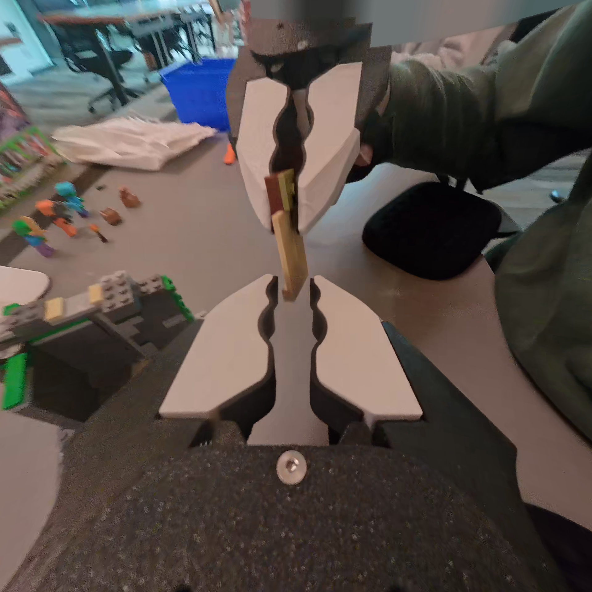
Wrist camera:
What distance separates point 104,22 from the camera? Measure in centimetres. About 205.5 centimetres from the camera.
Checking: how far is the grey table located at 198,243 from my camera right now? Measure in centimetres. 31.5 centimetres or so.
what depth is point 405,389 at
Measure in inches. Estimated at 2.7 inches.
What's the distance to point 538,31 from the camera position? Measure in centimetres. 23.5 centimetres from the camera.
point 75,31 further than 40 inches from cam Yes
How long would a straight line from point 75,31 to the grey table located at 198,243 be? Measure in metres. 3.564 metres or so.
